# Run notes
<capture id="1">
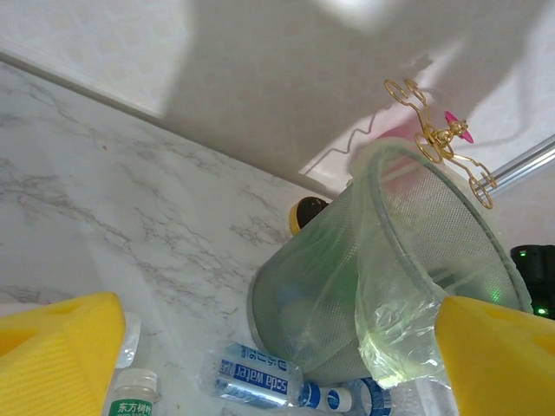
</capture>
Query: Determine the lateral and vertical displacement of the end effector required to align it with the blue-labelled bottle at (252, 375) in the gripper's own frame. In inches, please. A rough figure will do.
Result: left by 1 in, down by 12 in
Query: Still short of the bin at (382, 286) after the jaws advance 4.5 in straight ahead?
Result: yes
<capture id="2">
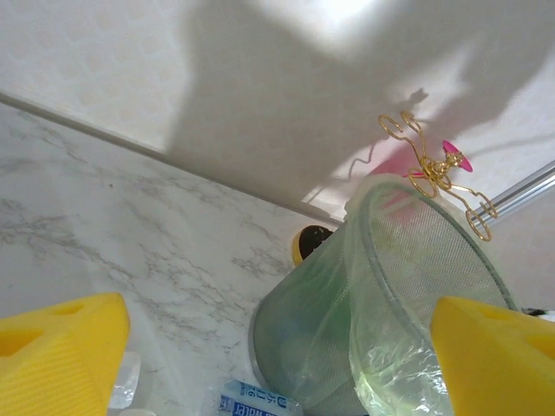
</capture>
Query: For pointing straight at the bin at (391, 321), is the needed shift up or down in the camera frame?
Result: down
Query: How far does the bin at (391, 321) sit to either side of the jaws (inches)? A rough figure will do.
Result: right by 4 in
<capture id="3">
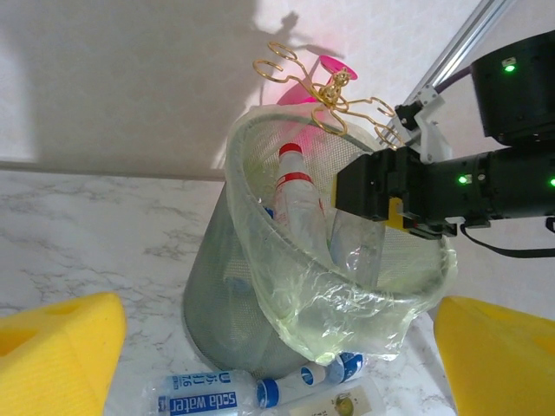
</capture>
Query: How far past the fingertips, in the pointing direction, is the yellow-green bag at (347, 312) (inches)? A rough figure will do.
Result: roughly 5 in
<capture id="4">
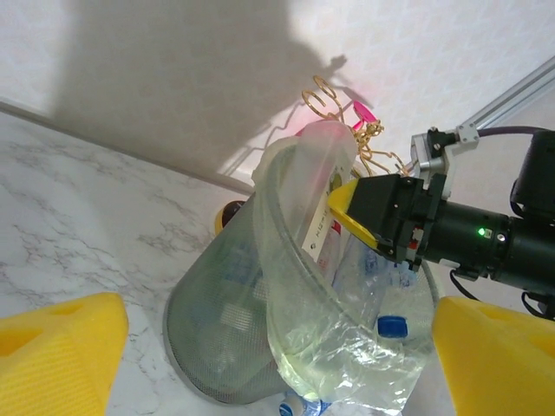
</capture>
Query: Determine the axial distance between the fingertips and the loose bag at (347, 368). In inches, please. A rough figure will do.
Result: roughly 4 in
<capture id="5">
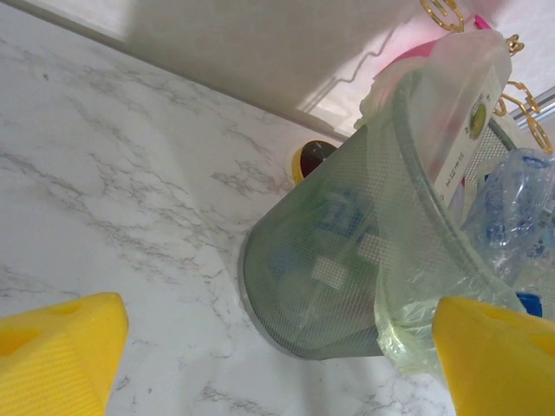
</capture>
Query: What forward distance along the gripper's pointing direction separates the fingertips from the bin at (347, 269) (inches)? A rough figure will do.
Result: roughly 6 in
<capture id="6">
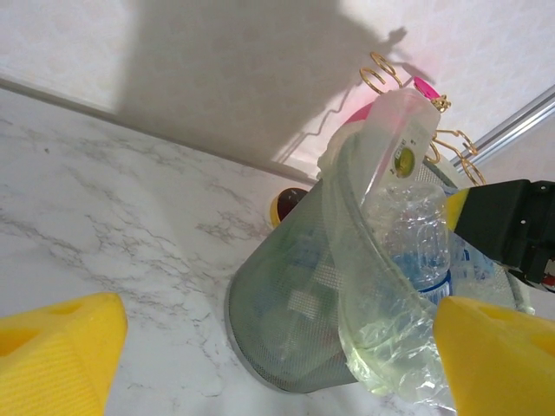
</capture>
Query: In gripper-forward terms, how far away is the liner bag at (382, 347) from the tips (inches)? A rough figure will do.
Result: roughly 4 in
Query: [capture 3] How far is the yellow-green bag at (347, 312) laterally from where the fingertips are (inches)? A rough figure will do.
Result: right by 2 in
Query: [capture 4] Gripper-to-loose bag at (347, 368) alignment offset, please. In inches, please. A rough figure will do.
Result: right by 2 in, down by 7 in
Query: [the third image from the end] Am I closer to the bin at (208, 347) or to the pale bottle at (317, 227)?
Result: the pale bottle
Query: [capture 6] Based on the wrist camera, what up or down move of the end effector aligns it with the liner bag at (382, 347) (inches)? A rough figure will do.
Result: down by 6 in
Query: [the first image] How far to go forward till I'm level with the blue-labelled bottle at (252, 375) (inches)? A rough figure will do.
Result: roughly 7 in
